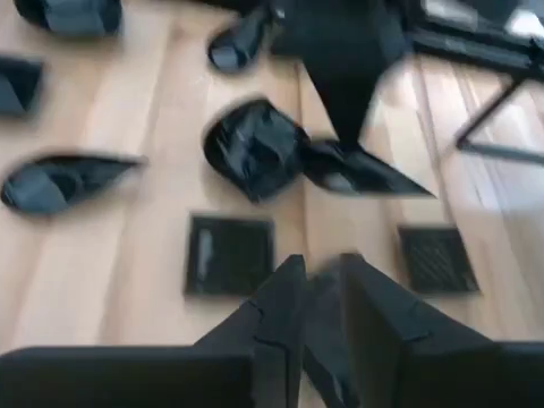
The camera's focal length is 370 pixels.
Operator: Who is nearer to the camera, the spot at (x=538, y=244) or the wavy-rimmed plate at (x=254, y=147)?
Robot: the wavy-rimmed plate at (x=254, y=147)
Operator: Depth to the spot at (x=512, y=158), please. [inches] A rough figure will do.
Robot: ~16 inches
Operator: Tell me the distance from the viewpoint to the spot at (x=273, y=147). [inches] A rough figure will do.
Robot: ~12 inches
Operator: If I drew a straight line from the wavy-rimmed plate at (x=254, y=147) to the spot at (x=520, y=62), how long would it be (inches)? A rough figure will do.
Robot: ~17 inches
